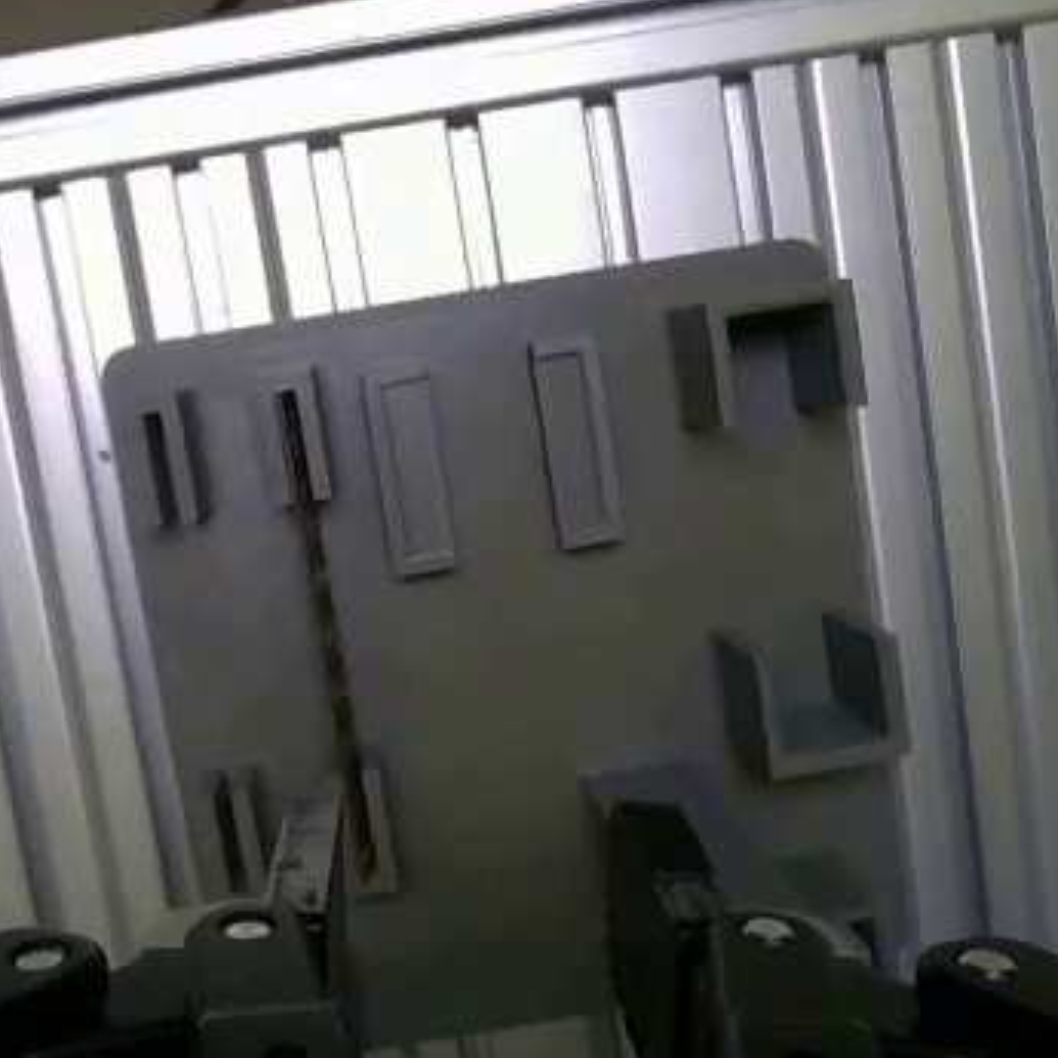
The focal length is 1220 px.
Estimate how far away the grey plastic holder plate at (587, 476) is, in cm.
36.2
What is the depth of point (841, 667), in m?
0.341
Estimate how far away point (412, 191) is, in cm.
34.4
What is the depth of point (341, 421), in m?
0.338
